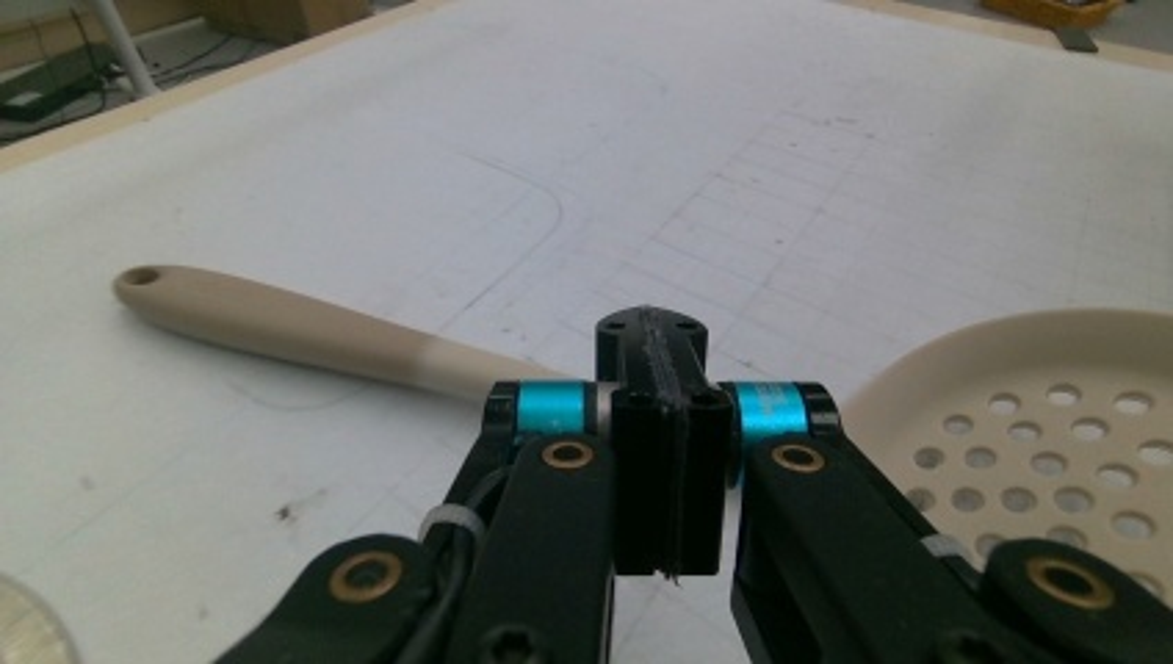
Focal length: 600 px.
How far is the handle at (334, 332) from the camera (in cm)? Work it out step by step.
Real size ≈ 1.8 cm
Opposite edges: (326, 366), (341, 307)
Size in the image = √((341 - 326)² + (366 - 307)²) = 61 px
Depth = focal length × real size / size in the image = 600 × 1.8 / 61 = 17.7 cm
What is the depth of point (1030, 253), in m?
0.237
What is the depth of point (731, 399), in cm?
7.5
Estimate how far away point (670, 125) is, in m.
0.307
